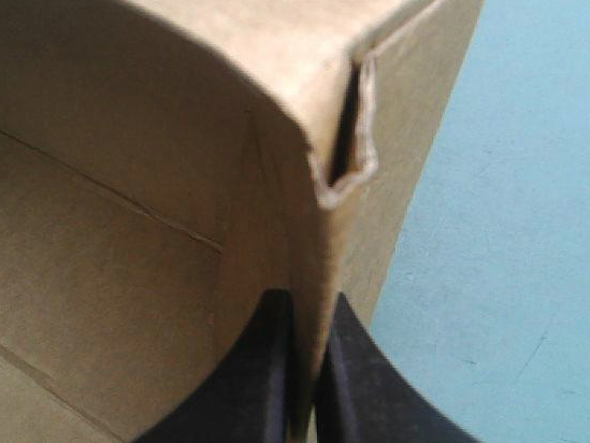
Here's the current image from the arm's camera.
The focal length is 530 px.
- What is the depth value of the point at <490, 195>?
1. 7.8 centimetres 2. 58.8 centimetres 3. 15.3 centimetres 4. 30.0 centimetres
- 4
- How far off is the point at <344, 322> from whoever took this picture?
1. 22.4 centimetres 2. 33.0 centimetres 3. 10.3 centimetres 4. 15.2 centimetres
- 3
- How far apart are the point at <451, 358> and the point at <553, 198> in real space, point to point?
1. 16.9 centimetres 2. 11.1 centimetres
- 2
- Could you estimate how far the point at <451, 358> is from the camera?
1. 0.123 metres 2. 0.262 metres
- 2
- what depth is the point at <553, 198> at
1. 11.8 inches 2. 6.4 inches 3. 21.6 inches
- 1
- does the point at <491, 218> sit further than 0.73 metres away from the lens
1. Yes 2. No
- 2
